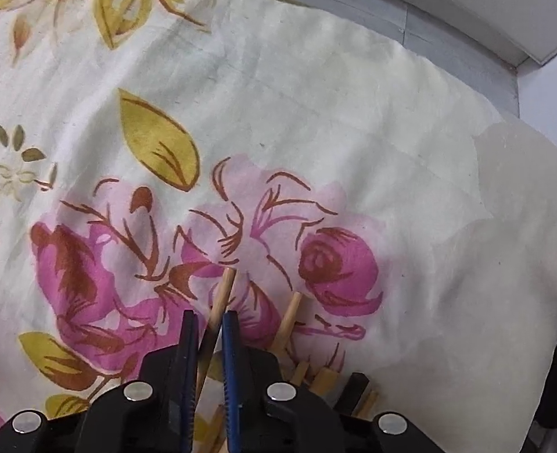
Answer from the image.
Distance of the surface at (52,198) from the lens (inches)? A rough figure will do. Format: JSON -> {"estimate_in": 5}
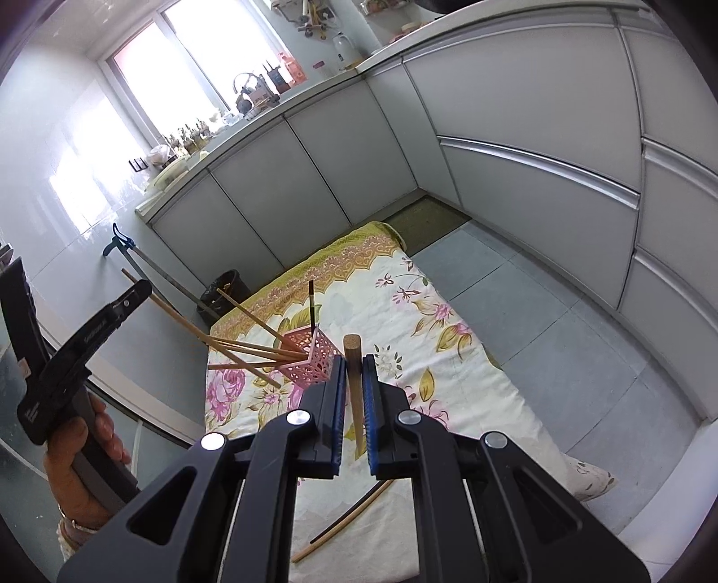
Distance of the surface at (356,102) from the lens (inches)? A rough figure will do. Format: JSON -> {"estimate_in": 40}
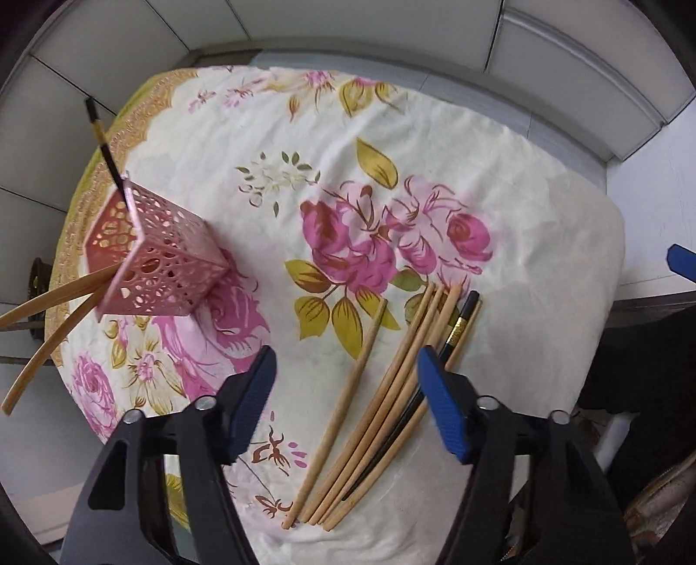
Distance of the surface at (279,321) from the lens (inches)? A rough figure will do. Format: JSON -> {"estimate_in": 8}
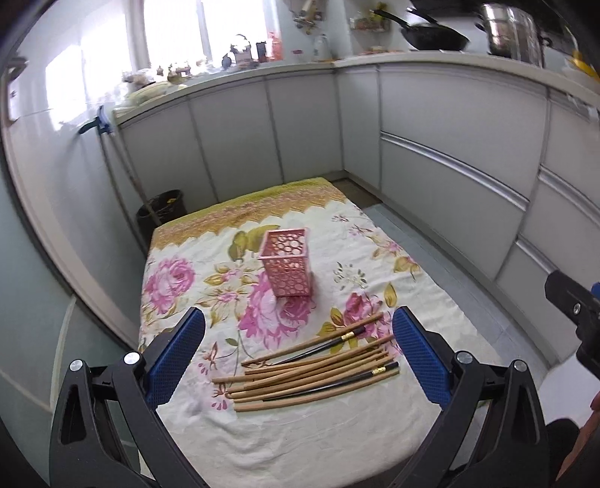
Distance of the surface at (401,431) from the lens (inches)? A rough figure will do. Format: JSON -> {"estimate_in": 8}
